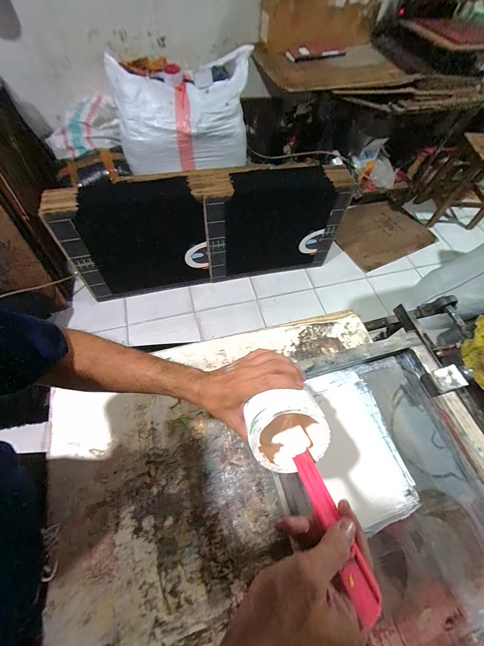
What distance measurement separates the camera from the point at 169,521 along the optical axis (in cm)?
49.6

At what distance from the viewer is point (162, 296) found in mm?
1693

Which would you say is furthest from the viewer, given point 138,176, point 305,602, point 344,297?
point 344,297

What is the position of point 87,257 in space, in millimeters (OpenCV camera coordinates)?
(-805, -340, 1350)

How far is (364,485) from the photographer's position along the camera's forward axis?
0.516 m

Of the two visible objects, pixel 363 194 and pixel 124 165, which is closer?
pixel 124 165

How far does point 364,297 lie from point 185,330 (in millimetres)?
1191

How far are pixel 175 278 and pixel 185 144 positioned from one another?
0.709 metres

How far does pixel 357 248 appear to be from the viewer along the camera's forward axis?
1940 millimetres

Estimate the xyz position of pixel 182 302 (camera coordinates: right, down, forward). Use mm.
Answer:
(-398, -136, 1732)

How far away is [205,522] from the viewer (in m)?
0.499

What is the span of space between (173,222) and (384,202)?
1.735m

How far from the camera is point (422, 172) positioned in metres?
2.077

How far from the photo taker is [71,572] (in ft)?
1.495

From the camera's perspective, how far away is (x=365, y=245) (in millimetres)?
1968

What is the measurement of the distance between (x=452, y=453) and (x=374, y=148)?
2073 millimetres

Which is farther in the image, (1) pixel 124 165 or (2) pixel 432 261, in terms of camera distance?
(2) pixel 432 261

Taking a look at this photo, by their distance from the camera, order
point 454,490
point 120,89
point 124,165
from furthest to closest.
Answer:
point 124,165
point 120,89
point 454,490

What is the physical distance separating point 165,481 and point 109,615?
0.665ft

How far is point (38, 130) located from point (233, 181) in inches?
53.96

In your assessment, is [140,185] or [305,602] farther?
[140,185]

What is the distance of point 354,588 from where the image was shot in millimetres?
214

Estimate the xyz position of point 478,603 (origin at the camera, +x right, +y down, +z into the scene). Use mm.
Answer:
(412, 490, 452)
